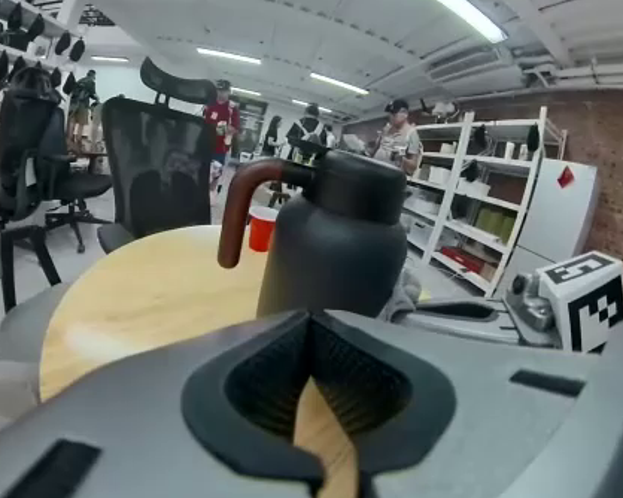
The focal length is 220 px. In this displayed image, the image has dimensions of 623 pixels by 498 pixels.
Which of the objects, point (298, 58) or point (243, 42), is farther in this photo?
point (298, 58)

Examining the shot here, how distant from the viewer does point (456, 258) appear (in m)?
2.493

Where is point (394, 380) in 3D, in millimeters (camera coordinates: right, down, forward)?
(28, 47, 74)

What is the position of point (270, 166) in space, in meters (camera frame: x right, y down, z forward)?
(-0.033, -0.066, 0.170)

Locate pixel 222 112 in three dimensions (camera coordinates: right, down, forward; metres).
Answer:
(-1.042, -1.541, 2.171)

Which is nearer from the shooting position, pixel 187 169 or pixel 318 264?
pixel 318 264

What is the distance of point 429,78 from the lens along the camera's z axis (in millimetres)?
2563

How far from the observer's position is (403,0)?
4.527ft

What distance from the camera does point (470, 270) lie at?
2.302 meters

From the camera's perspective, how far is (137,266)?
11.20 inches

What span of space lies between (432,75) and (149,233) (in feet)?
12.966

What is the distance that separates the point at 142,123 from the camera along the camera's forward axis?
0.628 meters

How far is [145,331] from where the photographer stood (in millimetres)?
207

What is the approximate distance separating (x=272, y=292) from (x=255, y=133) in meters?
5.343

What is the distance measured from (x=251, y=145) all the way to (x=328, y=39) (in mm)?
2909

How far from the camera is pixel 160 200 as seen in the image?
774mm

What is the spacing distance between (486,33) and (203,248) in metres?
2.653

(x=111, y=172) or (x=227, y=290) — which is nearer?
(x=227, y=290)

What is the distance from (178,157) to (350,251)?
948 millimetres

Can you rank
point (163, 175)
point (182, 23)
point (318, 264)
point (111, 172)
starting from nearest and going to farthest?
point (318, 264), point (111, 172), point (163, 175), point (182, 23)

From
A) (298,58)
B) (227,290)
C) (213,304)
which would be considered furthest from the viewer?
(298,58)

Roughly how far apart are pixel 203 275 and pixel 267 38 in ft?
14.405

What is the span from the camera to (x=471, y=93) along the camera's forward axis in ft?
8.231
